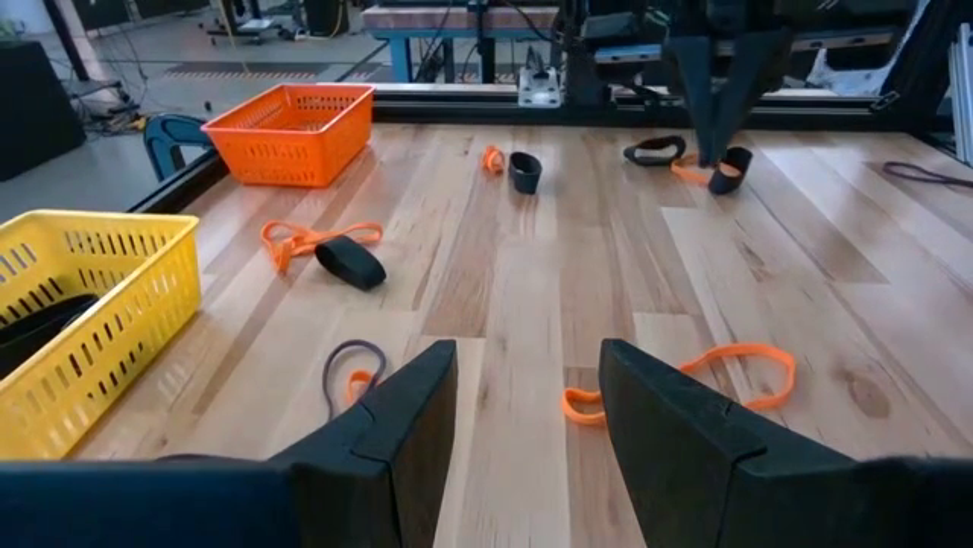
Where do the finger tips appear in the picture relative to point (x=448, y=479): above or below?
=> above
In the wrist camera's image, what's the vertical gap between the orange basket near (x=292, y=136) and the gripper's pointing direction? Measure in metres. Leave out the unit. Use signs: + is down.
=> -0.026
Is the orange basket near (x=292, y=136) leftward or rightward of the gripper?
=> left
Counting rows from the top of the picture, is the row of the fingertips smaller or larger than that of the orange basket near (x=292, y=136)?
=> larger
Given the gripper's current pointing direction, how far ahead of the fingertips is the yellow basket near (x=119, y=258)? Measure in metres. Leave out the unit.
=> 0.191
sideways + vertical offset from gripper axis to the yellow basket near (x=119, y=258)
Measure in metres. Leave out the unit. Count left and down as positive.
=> 0.240, 0.036
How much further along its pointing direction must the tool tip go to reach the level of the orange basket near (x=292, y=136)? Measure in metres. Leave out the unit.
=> 0.339
